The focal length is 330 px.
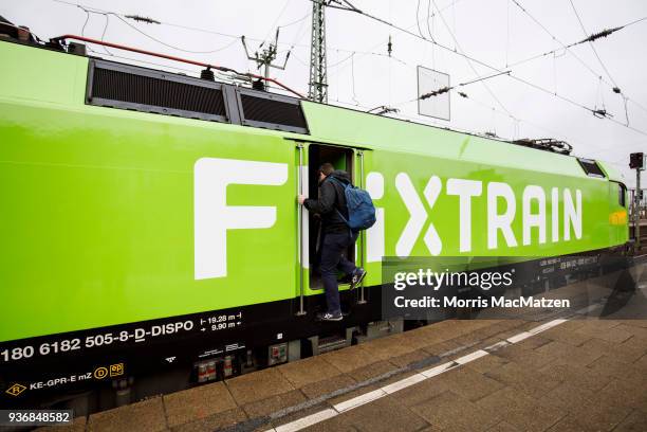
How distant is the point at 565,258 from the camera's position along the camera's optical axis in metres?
7.18

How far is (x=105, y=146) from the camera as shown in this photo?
2.73 metres

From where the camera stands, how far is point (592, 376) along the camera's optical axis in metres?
3.67

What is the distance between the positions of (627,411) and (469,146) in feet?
13.0

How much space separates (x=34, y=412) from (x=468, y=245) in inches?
215

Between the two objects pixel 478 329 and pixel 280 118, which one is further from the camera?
pixel 478 329

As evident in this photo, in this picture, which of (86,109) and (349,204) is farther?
(349,204)

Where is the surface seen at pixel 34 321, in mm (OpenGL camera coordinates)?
(-2137, -777, -2451)

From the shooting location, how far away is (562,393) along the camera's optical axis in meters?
3.34

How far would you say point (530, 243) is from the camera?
20.6ft

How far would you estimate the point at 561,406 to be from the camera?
123 inches

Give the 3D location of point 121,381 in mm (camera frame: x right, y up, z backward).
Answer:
(-1842, -1505, -3018)

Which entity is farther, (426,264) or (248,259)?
(426,264)

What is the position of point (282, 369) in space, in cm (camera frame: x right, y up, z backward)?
(-47, -175, -380)

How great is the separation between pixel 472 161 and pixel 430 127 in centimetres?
91

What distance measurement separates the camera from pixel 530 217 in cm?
626

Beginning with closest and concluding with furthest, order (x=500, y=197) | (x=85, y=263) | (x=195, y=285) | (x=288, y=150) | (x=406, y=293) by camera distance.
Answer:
(x=85, y=263), (x=195, y=285), (x=288, y=150), (x=406, y=293), (x=500, y=197)

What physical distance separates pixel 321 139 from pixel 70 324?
9.74ft

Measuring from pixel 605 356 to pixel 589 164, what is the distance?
241 inches

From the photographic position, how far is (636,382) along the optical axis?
3523 millimetres

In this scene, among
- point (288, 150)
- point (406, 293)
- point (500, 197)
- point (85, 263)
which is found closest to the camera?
point (85, 263)

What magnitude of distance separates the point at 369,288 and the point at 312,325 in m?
0.89

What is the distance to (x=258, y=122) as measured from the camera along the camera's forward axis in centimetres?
364
